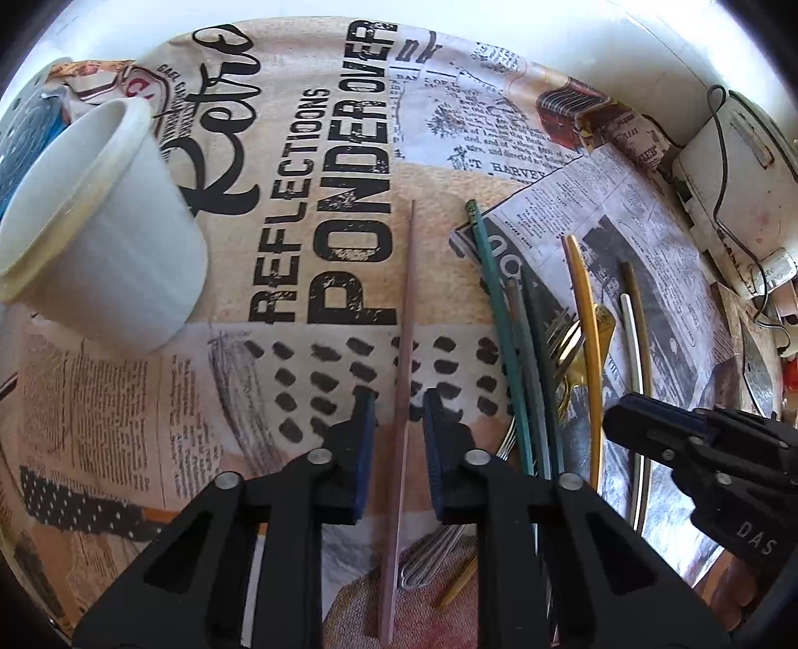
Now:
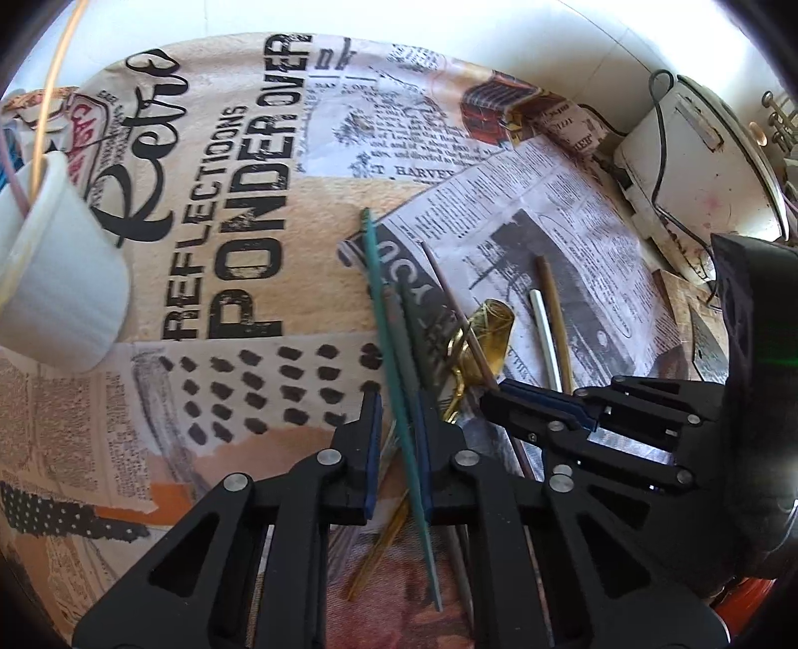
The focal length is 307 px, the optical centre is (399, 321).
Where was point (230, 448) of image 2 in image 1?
hidden
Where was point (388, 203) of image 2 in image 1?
[491, 198]
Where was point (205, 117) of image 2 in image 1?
[283, 96]
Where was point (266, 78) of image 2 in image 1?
[344, 64]
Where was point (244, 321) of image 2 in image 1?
[352, 306]
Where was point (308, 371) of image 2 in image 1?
[424, 364]
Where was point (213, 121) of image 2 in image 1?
[294, 101]
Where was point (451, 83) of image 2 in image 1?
[528, 86]
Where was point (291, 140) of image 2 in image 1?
[384, 126]
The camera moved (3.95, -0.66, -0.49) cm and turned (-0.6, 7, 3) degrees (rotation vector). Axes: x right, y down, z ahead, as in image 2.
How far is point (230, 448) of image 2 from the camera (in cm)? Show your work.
In image 1: hidden, so can't triangulate
Depth ≈ 12.0 cm
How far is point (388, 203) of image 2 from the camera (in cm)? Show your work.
In image 1: (491, 198)
Lens distortion: too large to triangulate
Depth ≈ 18.9 cm
